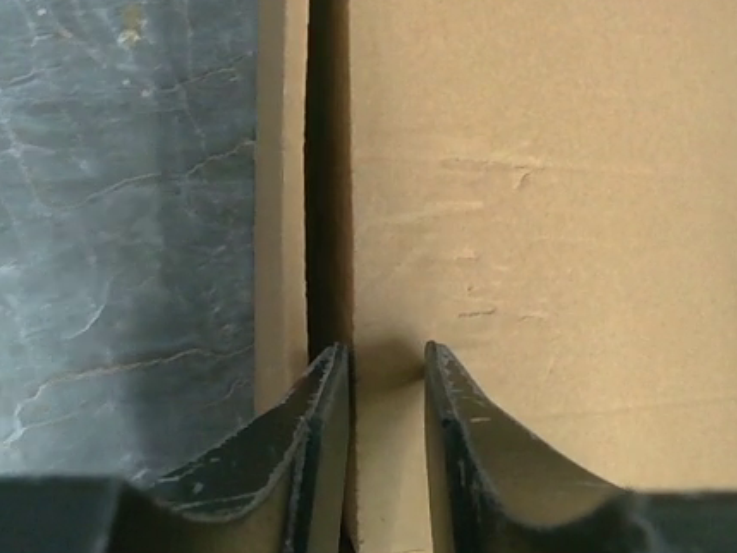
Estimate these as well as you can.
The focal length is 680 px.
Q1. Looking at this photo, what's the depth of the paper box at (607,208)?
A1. The paper box at (607,208) is at a depth of 0.172 metres.

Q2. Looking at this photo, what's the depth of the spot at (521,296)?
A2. The spot at (521,296) is at a depth of 0.161 metres.

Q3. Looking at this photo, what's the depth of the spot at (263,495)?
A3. The spot at (263,495) is at a depth of 0.076 metres.

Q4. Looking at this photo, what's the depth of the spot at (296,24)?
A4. The spot at (296,24) is at a depth of 0.143 metres.

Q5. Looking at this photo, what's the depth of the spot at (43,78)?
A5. The spot at (43,78) is at a depth of 0.180 metres.

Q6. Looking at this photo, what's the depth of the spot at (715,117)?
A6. The spot at (715,117) is at a depth of 0.188 metres.

